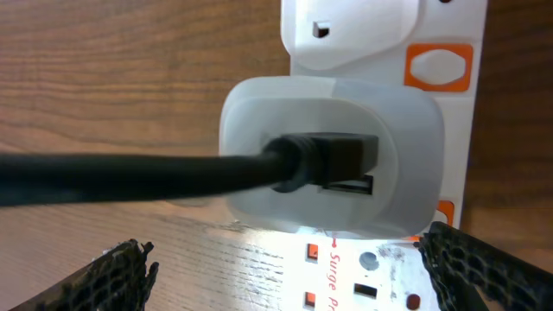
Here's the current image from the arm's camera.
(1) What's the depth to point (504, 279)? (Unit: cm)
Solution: 6.2
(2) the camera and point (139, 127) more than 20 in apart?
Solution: no
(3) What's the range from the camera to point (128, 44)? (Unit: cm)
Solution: 18.1
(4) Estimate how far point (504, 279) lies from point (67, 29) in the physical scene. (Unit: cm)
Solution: 27.3
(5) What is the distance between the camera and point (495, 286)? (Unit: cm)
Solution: 6.2
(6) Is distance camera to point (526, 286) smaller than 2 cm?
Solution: no
